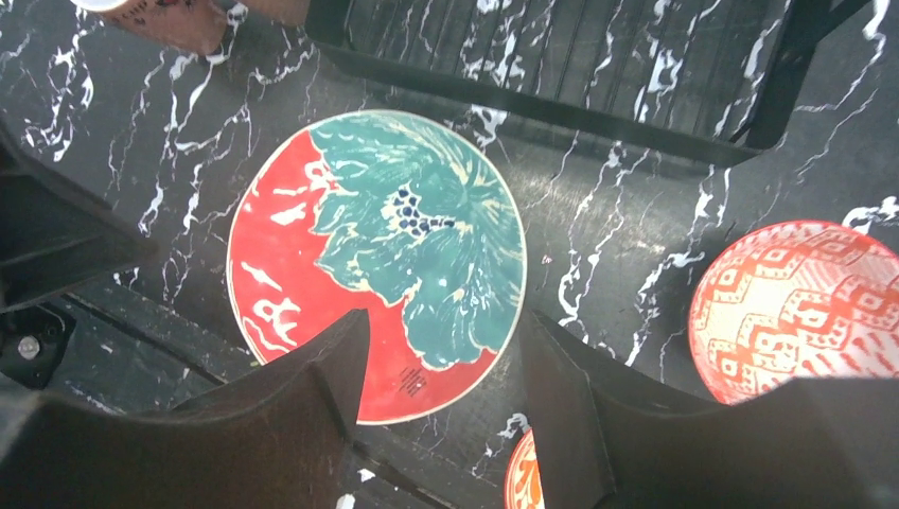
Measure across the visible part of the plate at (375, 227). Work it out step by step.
Physical size ≈ 21.4 cm
Opposite edges: (251, 183), (508, 338)
Size in the image = √((508 - 251)² + (338 - 183)²) = 300 px
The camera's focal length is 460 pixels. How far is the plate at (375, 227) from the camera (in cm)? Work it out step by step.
Depth = focal length × physical size / size in the image = 460 × 21.4 / 300 = 32.8 cm
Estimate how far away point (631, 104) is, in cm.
31.4
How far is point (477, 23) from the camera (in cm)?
33.2
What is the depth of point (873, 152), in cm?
28.9
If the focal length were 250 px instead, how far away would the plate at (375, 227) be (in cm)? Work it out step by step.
Depth = focal length × physical size / size in the image = 250 × 21.4 / 300 = 17.8 cm
